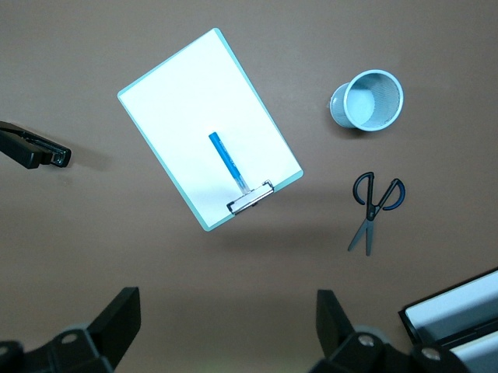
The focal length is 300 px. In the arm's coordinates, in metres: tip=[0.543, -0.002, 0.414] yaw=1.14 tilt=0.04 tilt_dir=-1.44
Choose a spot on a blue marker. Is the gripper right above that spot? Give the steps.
Blue marker: pixel (215, 139)
Spot straight below the gripper: (250, 189)
Gap right in the picture: about -0.062 m
Gap up in the picture: about 0.094 m
Picture right, in the arm's axes = (cos(yaw), sin(yaw)) = (cos(1.14), sin(1.14)) = (0.418, 0.909)
Picture up, in the arm's axes = (-sin(yaw), cos(yaw)) = (-0.909, 0.418)
Move = gap right * picture right + gap up * picture up = -0.062 * (0.418, 0.909) + 0.094 * (-0.909, 0.418) = (-0.111, -0.017) m
Goal = tip + move = (0.543, -0.002) + (-0.111, -0.017) = (0.432, -0.019) m
Length of the move = sqrt((-0.111)^2 + (-0.017)^2) = 0.112 m
Lined up (within 0.02 m)? 0.112 >= 0.02, so no
